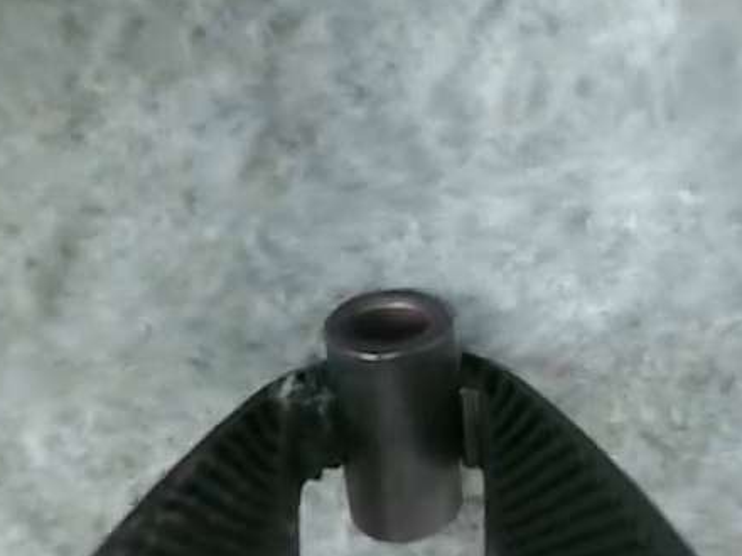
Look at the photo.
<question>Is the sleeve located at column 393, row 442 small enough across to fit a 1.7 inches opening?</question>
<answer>Yes.</answer>
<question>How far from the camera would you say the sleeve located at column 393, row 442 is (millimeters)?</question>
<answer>108 millimeters.</answer>
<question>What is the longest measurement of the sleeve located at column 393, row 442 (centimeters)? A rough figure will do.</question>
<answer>4 centimeters.</answer>
